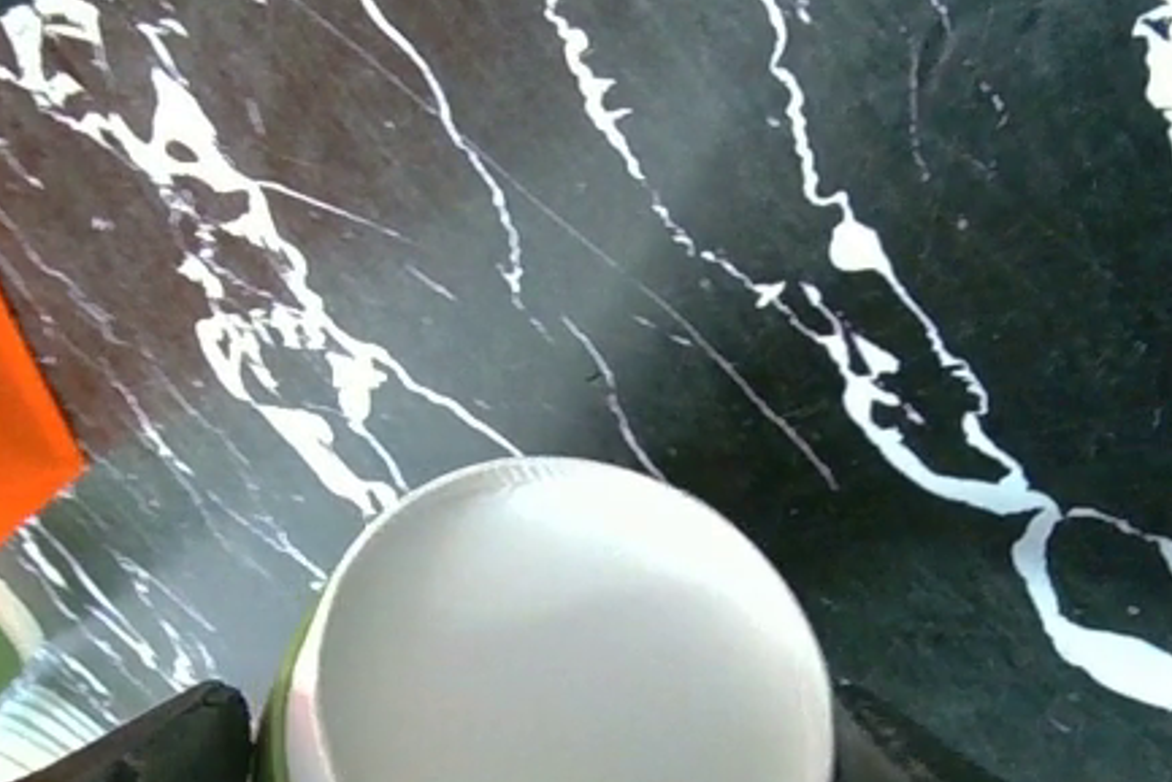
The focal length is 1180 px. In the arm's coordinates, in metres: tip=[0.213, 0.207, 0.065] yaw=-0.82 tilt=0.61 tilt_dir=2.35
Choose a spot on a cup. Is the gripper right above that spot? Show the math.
Cup: at (545, 748)
Going straight down, the gripper lands at: (522, 708)
Gap right in the image ≈ 0.014 m
Gap up in the image ≈ 0.022 m (measured in the arm's xy plane; from this camera angle, the point appears below the landing spot)
Image right, in the arm's axes = (cos(yaw), sin(yaw)) = (cos(-0.82), sin(-0.82)) = (0.682, -0.731)
Image up, in the arm's axes = (-sin(yaw), cos(yaw)) = (0.731, 0.682)
Move = gap right × image right + gap up × image up = 0.014 × (0.682, -0.731) + 0.022 × (0.731, 0.682) = (0.026, 0.005) m
Goal = tip + move = (0.213, 0.207) + (0.026, 0.005) = (0.239, 0.212) m
Length of the move = √(0.026² + 0.005²) = 0.026 m
Lined up (within 0.02 m)? 0.026 ≥ 0.02, so no
